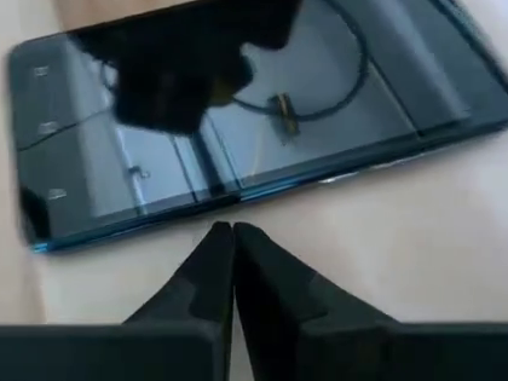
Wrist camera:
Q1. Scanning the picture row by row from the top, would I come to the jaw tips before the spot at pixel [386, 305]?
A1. yes

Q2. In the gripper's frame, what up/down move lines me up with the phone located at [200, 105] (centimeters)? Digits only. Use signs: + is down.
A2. -3.3

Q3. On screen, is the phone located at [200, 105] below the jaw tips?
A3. no

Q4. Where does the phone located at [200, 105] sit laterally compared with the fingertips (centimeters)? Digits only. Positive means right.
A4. -1.1

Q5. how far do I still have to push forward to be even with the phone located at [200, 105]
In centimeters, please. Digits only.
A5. 2.2

